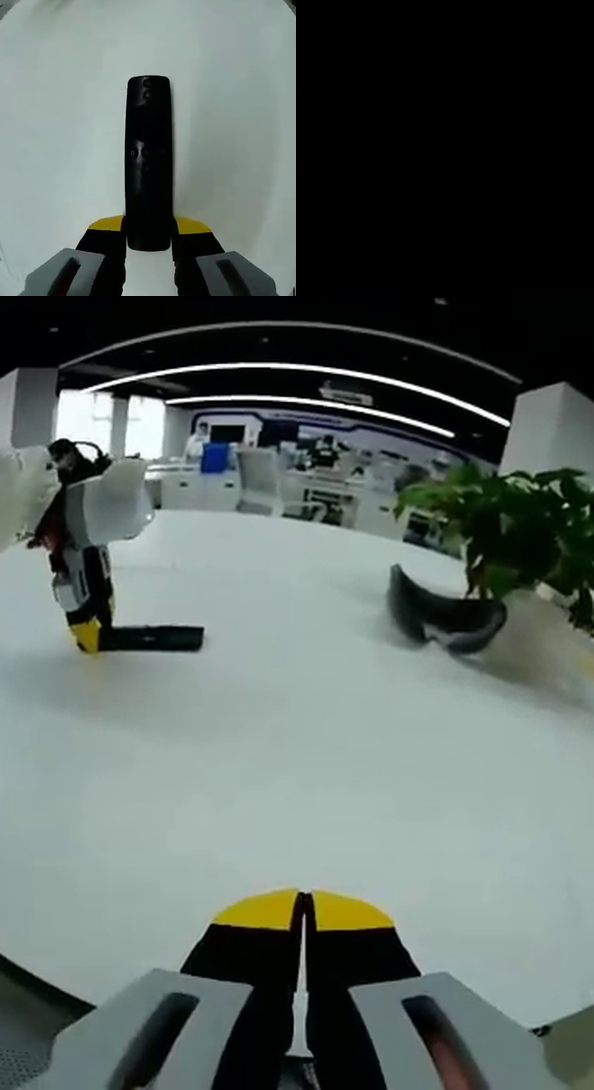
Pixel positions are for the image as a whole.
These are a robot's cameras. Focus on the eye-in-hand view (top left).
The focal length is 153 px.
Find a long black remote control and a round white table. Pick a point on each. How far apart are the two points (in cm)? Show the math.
Long black remote control: at (148, 157), depth ≈ 11.1 cm
Round white table: at (252, 114), depth ≈ 13.0 cm
Offset across the image ≈ 11.2 cm
Depth offset = 13.0 − 11.1 = 1.9 cm
Distance = √(offset across the image² + depth offset²) = √(11.2² + 1.9²) = 11.4 cm
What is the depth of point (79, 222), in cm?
12.4
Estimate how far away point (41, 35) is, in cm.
16.3
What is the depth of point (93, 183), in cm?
12.9
